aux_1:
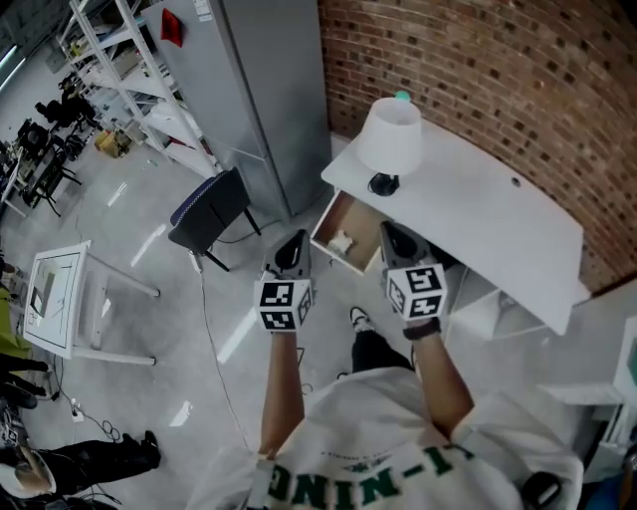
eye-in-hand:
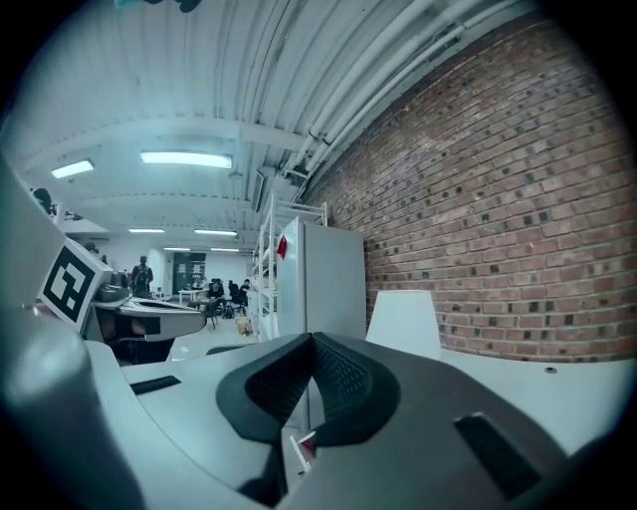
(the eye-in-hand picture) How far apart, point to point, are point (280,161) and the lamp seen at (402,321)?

2.483 metres

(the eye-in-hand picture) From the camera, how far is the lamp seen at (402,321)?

0.301 metres

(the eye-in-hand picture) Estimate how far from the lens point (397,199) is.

0.924 metres

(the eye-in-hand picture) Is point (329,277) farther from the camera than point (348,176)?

no

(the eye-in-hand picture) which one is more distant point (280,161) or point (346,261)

point (280,161)

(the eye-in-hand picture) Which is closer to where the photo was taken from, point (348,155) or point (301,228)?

point (301,228)

